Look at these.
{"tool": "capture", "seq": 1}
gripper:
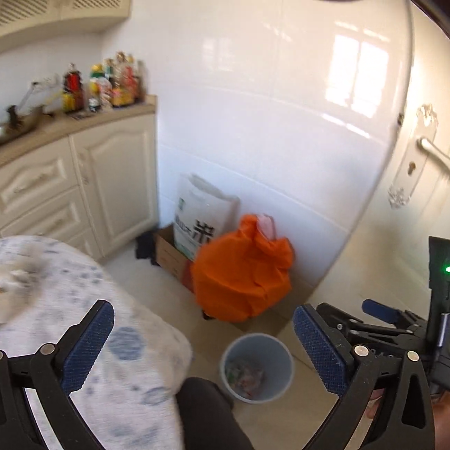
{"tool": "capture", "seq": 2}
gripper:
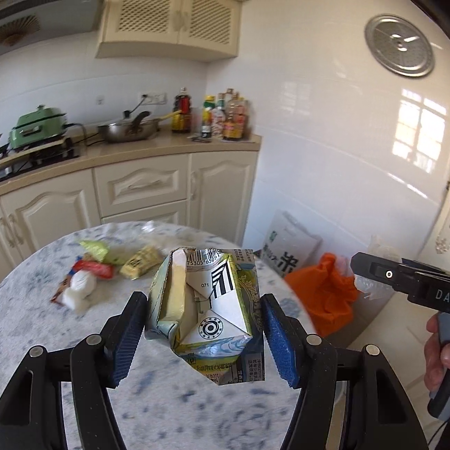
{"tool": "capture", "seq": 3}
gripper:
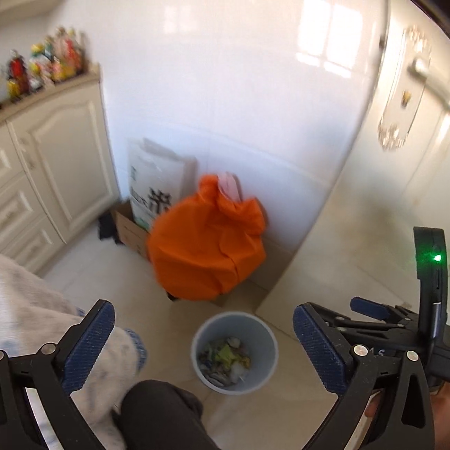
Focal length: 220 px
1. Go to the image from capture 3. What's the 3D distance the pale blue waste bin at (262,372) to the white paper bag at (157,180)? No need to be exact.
It comes to 27 inches.
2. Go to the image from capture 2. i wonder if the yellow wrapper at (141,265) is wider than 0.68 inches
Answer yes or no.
yes
